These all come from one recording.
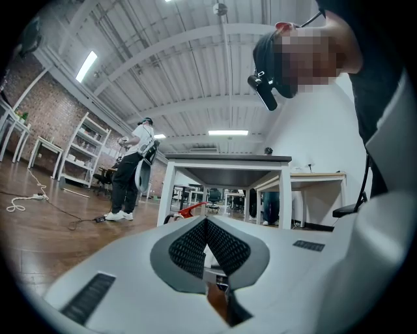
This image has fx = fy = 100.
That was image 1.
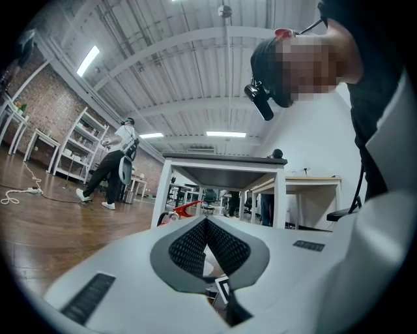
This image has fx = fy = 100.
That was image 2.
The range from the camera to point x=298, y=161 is 5 feet.
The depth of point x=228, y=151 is 16 feet.
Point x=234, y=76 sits 6 feet from the camera.
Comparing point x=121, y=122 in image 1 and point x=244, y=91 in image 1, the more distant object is point x=121, y=122 in image 1.
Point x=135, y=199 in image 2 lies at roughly 9 feet from the camera.
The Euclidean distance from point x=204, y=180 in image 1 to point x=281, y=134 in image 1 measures 9 feet.
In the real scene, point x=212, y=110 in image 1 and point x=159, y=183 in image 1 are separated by 16 feet, point to point.
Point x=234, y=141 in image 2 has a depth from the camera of 12 feet.
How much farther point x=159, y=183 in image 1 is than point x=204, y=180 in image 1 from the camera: 14 feet.
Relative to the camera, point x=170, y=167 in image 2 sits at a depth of 2 feet.
